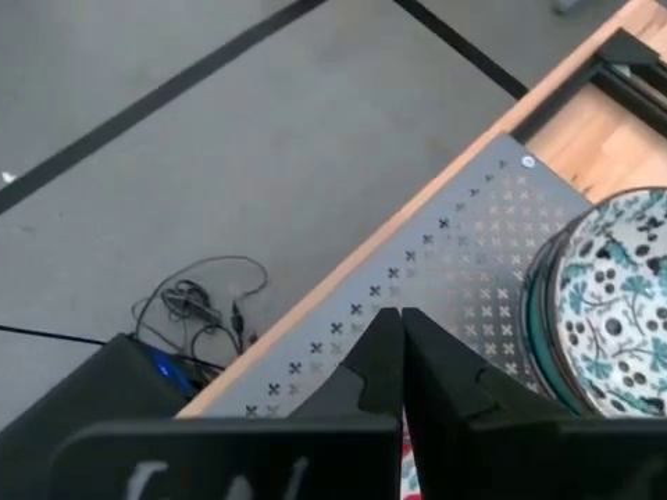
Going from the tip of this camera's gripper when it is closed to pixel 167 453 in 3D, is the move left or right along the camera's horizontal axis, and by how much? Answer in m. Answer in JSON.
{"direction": "left", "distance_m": 0.030}

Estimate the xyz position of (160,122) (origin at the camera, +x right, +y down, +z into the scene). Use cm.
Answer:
(-54.6, -40.3, 146.2)

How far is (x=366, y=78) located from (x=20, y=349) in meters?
1.309

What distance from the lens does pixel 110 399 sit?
706 mm

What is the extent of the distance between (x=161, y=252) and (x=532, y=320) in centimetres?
125.3

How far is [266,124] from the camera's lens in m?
1.471

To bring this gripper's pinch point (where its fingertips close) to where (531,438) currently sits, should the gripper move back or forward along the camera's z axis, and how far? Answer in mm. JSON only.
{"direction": "back", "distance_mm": 67}

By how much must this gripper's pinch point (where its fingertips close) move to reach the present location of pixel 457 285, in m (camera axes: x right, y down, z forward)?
(0.059, 0.001, 0.162)

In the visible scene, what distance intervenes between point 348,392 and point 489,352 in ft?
0.705

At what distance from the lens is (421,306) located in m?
0.265

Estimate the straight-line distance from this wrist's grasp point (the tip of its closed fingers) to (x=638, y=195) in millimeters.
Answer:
159

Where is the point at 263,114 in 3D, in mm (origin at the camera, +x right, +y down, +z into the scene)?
(-226, -441, 1484)

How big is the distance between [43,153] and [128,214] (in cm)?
34.8

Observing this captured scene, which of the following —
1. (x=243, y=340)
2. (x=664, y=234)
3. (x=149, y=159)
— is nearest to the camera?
(x=664, y=234)

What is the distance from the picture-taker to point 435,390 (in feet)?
0.235

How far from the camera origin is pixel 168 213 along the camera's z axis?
53.31 inches

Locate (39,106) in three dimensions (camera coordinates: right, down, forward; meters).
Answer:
(-0.926, -0.455, 1.475)

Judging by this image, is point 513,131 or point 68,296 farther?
point 68,296

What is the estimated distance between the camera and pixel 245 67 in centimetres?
155.2

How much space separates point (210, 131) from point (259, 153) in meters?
0.175

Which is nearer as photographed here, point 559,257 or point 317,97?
point 559,257

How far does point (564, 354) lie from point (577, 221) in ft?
0.196

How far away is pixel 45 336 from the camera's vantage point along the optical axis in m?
1.215

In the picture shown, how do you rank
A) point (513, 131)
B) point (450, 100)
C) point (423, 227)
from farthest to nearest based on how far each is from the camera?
point (450, 100) → point (513, 131) → point (423, 227)

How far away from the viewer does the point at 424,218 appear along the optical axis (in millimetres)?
285

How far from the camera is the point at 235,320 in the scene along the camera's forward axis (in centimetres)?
124.7

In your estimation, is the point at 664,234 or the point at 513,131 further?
the point at 513,131
